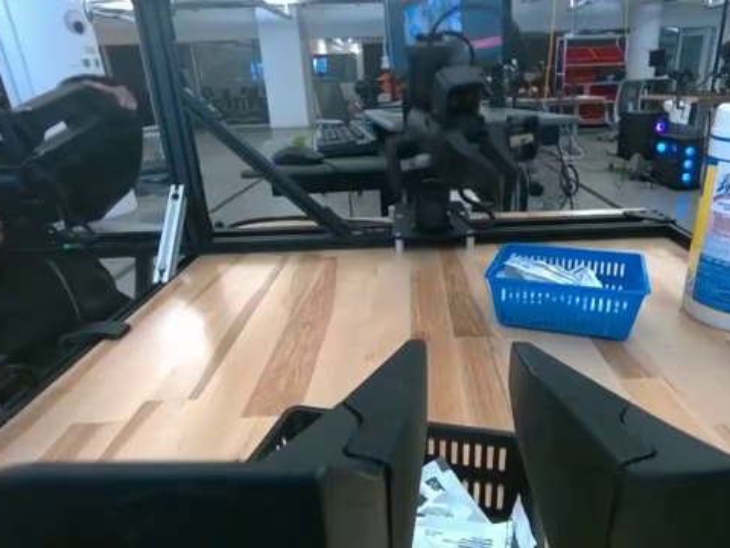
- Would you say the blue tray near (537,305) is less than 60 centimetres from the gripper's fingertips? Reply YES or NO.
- YES
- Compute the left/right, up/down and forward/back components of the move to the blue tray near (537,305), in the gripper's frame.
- right: 9.7 centimetres, down: 13.6 centimetres and forward: 34.2 centimetres
